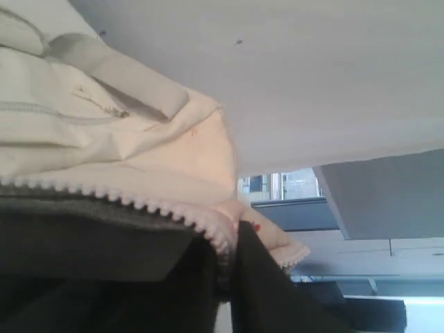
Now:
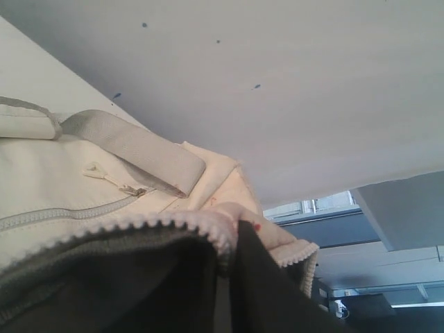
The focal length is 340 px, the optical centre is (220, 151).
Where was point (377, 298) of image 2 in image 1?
[331, 286]
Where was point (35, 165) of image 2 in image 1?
[23, 72]
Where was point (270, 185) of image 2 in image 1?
[241, 152]
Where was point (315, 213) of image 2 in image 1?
[282, 198]
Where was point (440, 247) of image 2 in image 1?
[392, 240]
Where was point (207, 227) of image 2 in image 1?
moved
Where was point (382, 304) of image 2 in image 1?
[335, 292]
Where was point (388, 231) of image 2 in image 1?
[347, 219]
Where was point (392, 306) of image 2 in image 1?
[344, 296]
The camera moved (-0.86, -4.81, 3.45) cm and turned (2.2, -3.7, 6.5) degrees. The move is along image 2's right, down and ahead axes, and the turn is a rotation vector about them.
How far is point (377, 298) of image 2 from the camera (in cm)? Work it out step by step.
Match in image 1: (331, 286)
Lens distortion: small
Corrected for the turn = (331, 286) rotated by (-2.2, 3.7, -6.5) degrees = (374, 290)
Shift in y = 290 - 298 = -8 px, too small to triangulate
Estimated depth ~ 267.4 cm
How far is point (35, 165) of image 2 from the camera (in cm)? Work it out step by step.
Match in image 1: (23, 72)
Lens distortion: small
Corrected for the turn = (23, 72) rotated by (-2.2, 3.7, -6.5) degrees = (46, 109)
Shift in y = 109 - 165 = -56 px
Pixels from centre = 109 - 151 = -42 px
Depth = (focal length * move down - pixels from centre * move ahead) / shift = (340 * (-4.81) - (-42) * 3.45) / (-56) = (-1635.4 - (-144.9)) / (-56) = -1490.5 / (-56) = 26.6 cm
